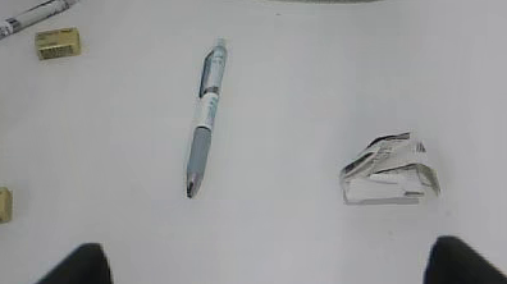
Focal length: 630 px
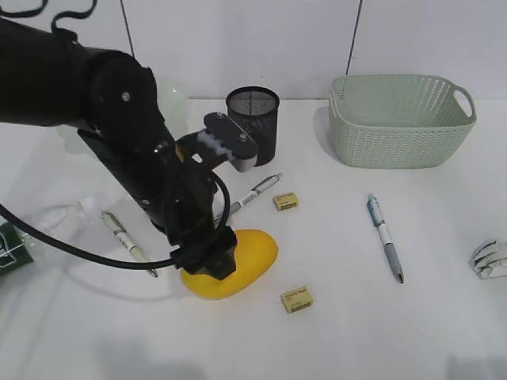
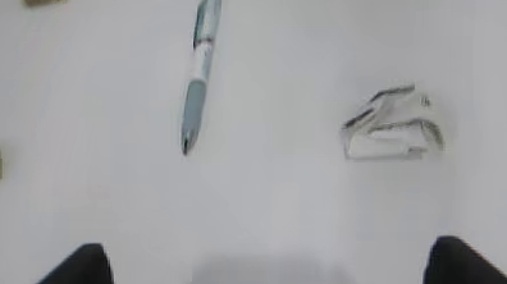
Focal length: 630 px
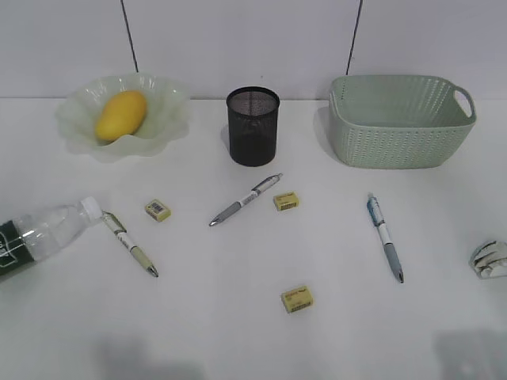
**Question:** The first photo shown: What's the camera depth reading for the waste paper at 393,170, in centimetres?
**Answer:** 40.4

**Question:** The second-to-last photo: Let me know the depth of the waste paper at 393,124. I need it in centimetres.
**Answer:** 38.4

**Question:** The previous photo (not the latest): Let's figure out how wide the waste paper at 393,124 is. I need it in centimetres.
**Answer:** 5.7

